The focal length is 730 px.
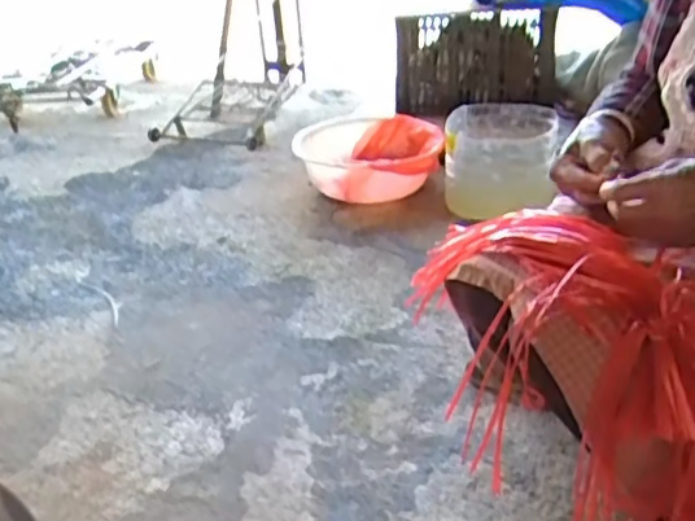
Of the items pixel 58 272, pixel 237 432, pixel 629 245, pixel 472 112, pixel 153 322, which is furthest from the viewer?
pixel 472 112

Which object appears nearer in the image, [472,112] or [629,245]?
[629,245]

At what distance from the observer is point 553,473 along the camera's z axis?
95.8 centimetres

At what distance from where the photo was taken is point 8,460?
3.387 ft

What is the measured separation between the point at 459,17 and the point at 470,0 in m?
0.05

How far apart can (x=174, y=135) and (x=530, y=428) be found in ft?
4.57

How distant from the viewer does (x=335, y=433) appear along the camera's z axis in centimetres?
104.6

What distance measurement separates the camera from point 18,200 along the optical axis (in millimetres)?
1763

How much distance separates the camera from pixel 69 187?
6.167 ft

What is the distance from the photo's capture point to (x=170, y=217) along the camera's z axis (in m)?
1.64

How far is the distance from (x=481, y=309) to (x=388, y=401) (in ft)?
1.20

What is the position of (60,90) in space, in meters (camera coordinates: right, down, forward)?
(-0.873, -0.518, 2.220)

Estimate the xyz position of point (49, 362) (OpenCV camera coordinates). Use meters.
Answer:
(-0.500, 0.171, 1.228)

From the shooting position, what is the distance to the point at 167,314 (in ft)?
4.38

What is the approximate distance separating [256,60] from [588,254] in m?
2.32

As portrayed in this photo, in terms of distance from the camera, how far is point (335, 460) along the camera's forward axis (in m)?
1.00

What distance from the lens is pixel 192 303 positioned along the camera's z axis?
1357mm

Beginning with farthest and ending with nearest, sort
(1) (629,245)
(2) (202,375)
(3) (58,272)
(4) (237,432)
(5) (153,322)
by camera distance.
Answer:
(3) (58,272)
(5) (153,322)
(2) (202,375)
(4) (237,432)
(1) (629,245)

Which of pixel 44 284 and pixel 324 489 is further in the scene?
pixel 44 284

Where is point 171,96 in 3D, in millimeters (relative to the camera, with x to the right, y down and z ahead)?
(-605, -565, 2513)

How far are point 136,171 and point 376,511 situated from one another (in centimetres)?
127.5

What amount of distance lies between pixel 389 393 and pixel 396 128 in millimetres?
880

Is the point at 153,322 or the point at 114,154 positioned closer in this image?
the point at 153,322
